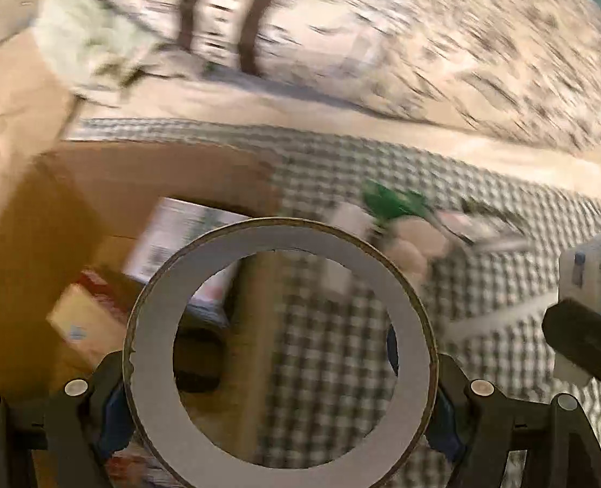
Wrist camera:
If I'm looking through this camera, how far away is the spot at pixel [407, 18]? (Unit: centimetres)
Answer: I'd say 35.5 cm.
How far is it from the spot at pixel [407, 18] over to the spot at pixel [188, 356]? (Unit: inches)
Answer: Estimated: 18.6 in.
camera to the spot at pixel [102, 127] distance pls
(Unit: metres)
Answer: Around 0.426 m.
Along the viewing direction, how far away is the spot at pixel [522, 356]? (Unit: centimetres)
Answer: It's 28.1 cm away.
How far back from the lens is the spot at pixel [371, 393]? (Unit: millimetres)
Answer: Estimated at 268 mm.
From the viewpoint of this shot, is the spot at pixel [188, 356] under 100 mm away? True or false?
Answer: false
